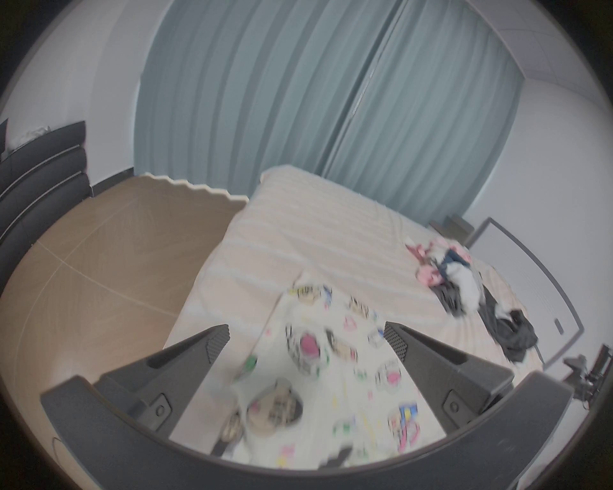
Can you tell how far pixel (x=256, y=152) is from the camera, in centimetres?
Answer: 108.2 cm
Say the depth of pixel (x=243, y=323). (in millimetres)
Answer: 185 mm
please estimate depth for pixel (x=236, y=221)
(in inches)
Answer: 15.1 in
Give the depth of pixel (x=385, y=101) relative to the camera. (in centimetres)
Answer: 85.2 cm
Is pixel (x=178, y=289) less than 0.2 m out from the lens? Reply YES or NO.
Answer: NO
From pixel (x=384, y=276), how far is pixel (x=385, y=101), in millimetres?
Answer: 1231 mm
